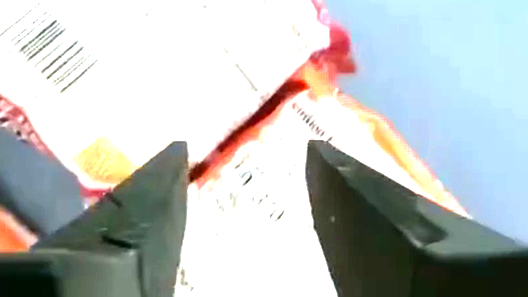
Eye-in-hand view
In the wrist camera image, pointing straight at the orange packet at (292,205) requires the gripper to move down.
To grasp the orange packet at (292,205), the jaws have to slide right.
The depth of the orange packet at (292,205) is 13.2 cm.
